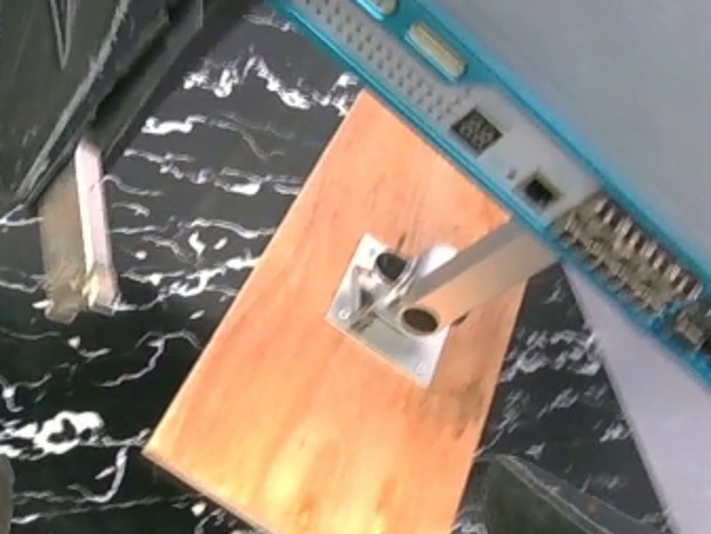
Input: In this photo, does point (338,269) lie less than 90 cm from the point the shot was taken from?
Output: Yes.
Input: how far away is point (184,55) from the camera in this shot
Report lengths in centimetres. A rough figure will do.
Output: 20 cm.
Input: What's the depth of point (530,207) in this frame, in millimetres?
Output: 348 mm.
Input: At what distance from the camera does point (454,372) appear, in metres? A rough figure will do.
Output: 0.68 m.
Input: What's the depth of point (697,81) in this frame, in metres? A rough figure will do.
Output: 0.42 m.
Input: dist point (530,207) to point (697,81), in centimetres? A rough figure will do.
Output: 13 cm.
